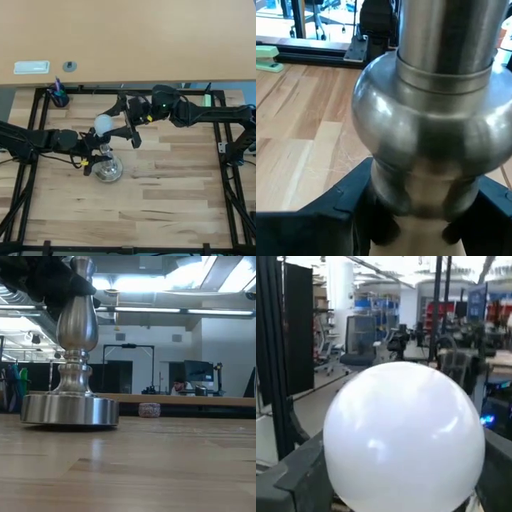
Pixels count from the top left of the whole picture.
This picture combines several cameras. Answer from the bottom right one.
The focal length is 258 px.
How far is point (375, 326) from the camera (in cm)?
358.1
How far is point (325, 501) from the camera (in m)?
0.085
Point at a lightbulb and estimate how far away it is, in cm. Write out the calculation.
Pixel: (404, 442)
Edge pixels: (324, 451), (484, 451)
Span in pixels = 484 − 324 = 160 px
Physical span ≈ 5.1 cm
Distance from the camera = focal length × physical span / span in pixels = 258 × 5.1 / 160 = 8.2 cm
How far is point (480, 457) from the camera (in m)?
0.082
